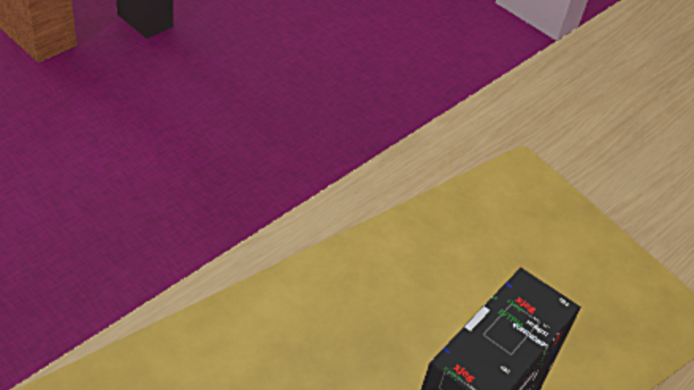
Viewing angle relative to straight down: 44°
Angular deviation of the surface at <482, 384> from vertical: 90°
